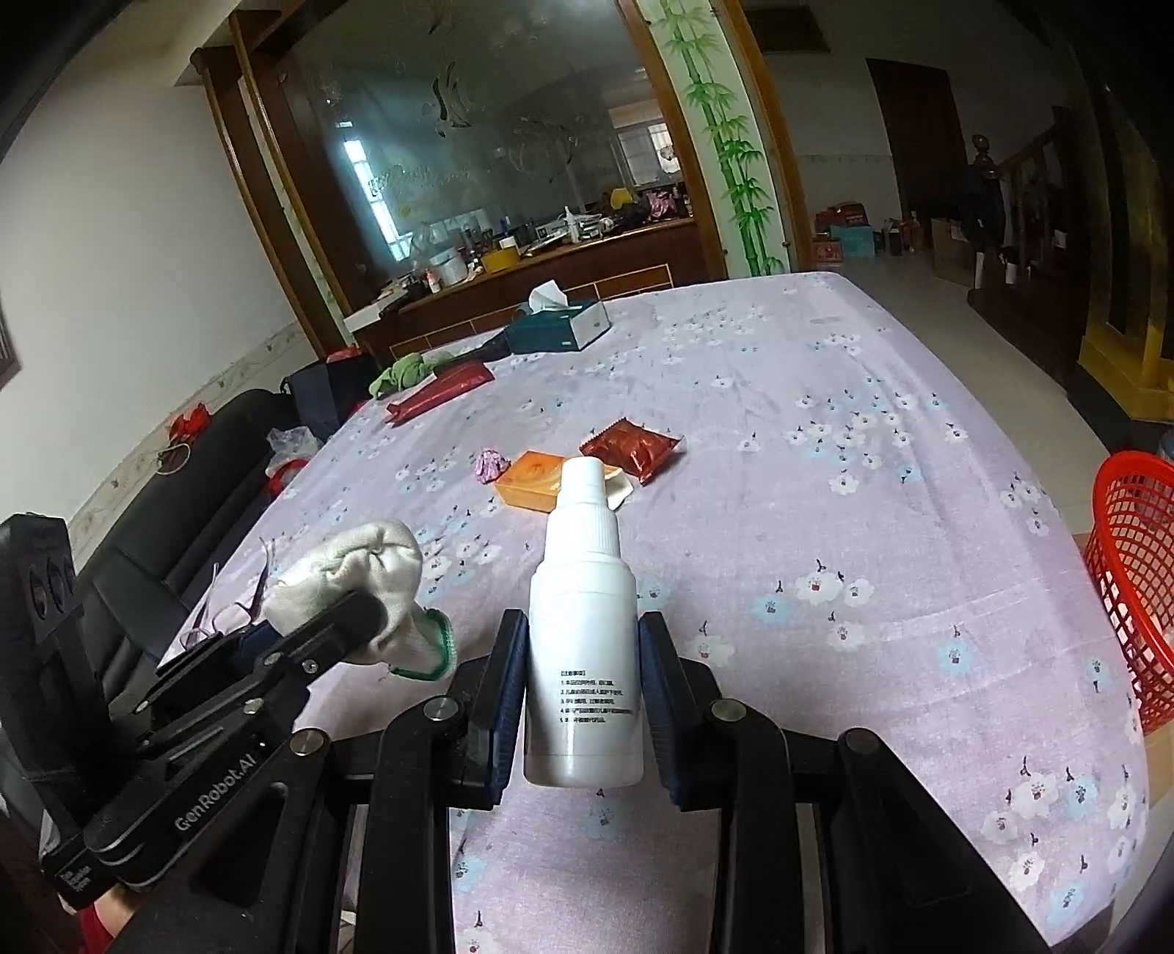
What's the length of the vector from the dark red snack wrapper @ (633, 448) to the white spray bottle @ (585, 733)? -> 26.4 cm
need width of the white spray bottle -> 2.6 cm
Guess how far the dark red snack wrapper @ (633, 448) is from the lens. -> 33.6 cm
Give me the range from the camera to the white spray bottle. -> 9.3 cm
